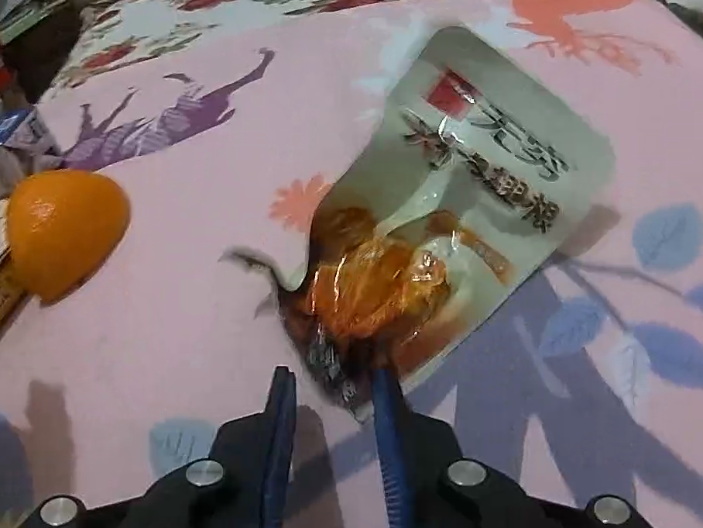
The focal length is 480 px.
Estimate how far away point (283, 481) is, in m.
0.084
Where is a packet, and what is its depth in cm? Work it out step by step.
Pixel: (478, 170)
Edge pixels: (355, 161), (504, 300)
Apparent size = √((504 - 355)² + (300 - 161)²) = 204 px
True size ≈ 6.3 cm
Depth = focal length × true size / apparent size = 480 × 6.3 / 204 = 14.8 cm
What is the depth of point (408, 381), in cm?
13.2
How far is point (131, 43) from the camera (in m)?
0.664
